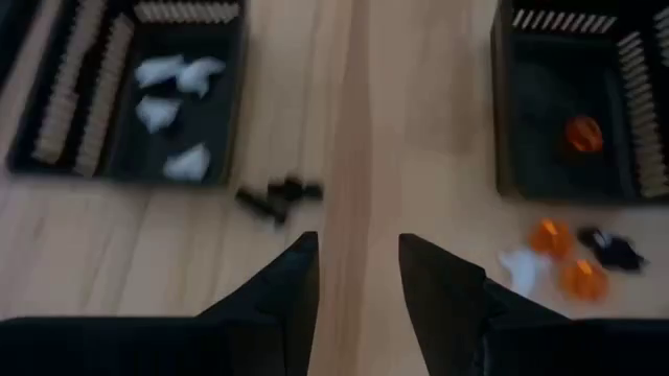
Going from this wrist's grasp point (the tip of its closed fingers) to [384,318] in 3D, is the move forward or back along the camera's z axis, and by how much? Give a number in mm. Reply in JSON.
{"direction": "forward", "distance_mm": 88}

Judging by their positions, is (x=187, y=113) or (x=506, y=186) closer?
(x=506, y=186)

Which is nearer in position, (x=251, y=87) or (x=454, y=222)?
(x=454, y=222)

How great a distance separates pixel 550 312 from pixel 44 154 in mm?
238

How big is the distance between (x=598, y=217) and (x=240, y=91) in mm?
251

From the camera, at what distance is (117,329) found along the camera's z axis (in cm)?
3.4

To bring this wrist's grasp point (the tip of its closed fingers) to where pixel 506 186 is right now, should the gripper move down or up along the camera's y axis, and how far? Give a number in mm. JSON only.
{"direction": "up", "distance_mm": 22}

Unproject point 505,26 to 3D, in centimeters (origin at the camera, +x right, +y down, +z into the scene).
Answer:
(10.7, -10.4, 21.3)

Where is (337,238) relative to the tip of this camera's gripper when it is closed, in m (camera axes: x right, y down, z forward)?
(-0.010, 0.011, 0.102)

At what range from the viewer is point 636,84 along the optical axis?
227 mm

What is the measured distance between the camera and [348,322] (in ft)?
0.649

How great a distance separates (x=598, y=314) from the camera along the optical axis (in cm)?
19.5

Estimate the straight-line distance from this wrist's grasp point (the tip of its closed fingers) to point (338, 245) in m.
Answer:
0.103

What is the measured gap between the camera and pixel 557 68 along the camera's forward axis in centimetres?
24.3

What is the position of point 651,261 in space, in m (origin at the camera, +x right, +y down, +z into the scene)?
(0.190, 0.043, 0.202)

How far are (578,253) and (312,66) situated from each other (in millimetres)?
215

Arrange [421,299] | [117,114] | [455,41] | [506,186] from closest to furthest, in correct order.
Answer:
[421,299]
[506,186]
[117,114]
[455,41]

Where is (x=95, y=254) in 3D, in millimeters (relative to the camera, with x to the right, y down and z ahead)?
(-154, 40, 213)

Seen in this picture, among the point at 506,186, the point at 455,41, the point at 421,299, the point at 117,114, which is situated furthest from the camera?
the point at 455,41

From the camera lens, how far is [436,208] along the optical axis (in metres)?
0.216

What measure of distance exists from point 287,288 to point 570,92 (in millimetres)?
260

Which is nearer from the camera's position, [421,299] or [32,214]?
[421,299]

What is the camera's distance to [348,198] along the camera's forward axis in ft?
0.719

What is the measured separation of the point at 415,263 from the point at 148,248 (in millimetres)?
187

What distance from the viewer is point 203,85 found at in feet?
0.790

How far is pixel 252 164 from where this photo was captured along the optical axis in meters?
0.227

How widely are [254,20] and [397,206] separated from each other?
18.2 centimetres
